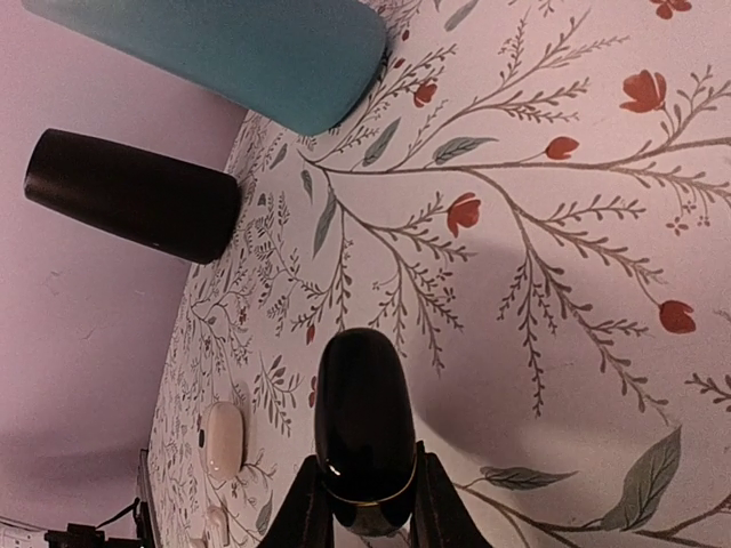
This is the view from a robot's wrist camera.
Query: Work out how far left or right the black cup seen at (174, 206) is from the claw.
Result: Left: 180 mm
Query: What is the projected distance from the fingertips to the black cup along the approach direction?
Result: About 263 mm
